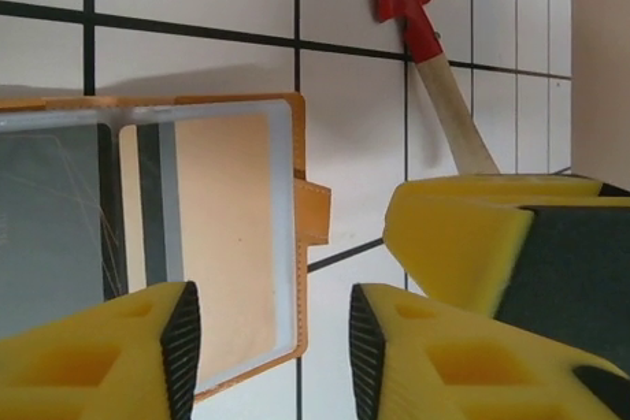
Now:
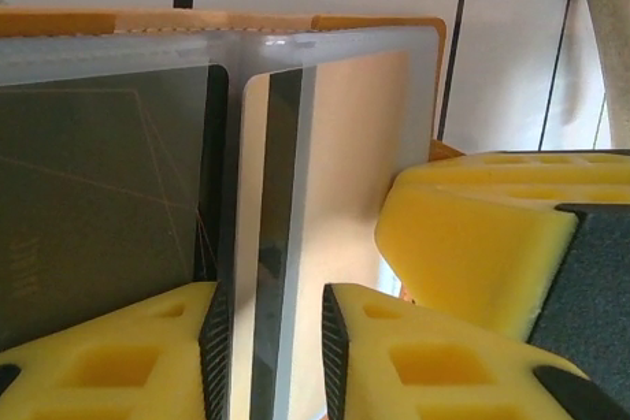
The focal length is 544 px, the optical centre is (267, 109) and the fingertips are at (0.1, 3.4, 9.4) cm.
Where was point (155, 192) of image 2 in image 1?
[72, 194]
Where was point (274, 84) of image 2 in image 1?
[140, 131]
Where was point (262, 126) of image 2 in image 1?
[135, 157]
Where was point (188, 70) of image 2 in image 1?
[84, 126]
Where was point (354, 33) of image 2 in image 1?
[209, 105]
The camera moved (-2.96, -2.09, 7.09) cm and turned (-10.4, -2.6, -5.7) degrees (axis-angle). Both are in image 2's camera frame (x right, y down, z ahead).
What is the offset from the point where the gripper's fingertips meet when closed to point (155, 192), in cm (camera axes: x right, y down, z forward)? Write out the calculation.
In image 1: (72, 194)
Lens distortion: small
Corrected for the turn = (72, 194) rotated by (10.4, 2.6, 5.7) degrees = (99, 76)
Disparity in y = 76 - 192 = -116 px
Pixels from centre = 76 - 109 = -33 px
Depth = (focal length · move down - pixels from centre · move ahead) / disparity = (544 · (-2.09) - (-33) · 7.09) / (-116) = (-1136.96 - (-233.97)) / (-116) = -902.99 / (-116) = 7.8 cm
Right of the camera = (x - centre x) · depth / focal length = (155 - 267) · 7.8 / 544 = -1.6 cm
Down from the camera = (y - centre y) · depth / focal length = (192 - 109) · 7.8 / 544 = 1.2 cm
Offset = (right, down, depth) - fingertips = (-1.6, 1.2, 7.8) - (0.1, 3.4, 9.4) = (-1.7, -2.2, -1.6) cm
Between the fingers? no
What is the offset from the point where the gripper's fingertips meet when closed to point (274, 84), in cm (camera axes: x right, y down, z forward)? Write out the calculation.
In image 1: (140, 131)
Lens distortion: small
Corrected for the turn = (140, 131) rotated by (10.4, 2.6, 5.7) degrees = (168, 21)
Disparity in x = 168 - 274 = -106 px
Pixels from centre = 168 - 267 = -99 px
Depth = (focal length · move right - pixels from centre · move ahead) / disparity = (544 · (-2.96) - (-99) · 7.09) / (-106) = (-1610.24 - (-701.91)) / (-106) = -908.33 / (-106) = 8.6 cm
Right of the camera = (x - centre x) · depth / focal length = (274 - 267) · 8.6 / 544 = 0.1 cm
Down from the camera = (y - centre y) · depth / focal length = (84 - 109) · 8.6 / 544 = -0.4 cm
Offset = (right, down, depth) - fingertips = (0.1, -0.4, 8.6) - (0.1, 3.4, 9.4) = (0.0, -3.8, -0.8) cm
Between the fingers? no
